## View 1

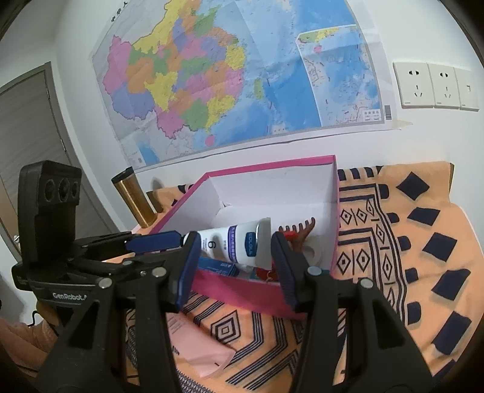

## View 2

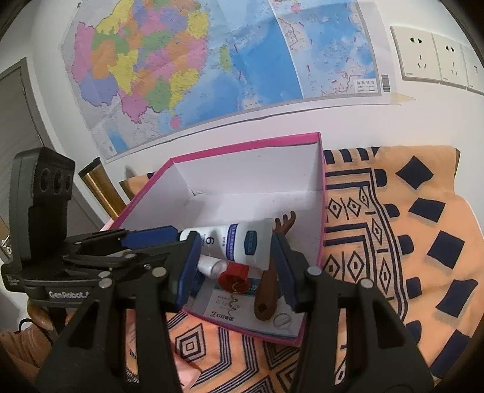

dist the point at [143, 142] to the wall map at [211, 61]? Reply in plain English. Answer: Somewhere around 0.32 m.
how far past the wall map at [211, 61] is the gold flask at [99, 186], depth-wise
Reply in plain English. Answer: by 0.17 m
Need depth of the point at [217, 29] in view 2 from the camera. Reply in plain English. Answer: Somewhere near 0.22 m.
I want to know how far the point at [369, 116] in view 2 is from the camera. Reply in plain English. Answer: About 0.22 m from the camera.
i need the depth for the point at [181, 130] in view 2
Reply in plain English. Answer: It's about 0.40 m away.
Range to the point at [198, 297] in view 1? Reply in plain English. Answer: Depth: 0.27 m.
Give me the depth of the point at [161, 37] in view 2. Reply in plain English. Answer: 0.25 m from the camera.
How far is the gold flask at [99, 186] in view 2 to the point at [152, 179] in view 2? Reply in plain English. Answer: Roughly 0.26 m in a straight line.
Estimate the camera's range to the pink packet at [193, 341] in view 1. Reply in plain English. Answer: 0.18 m or so.
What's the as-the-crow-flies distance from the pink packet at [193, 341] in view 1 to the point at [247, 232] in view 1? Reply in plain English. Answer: They're about 0.19 m apart.
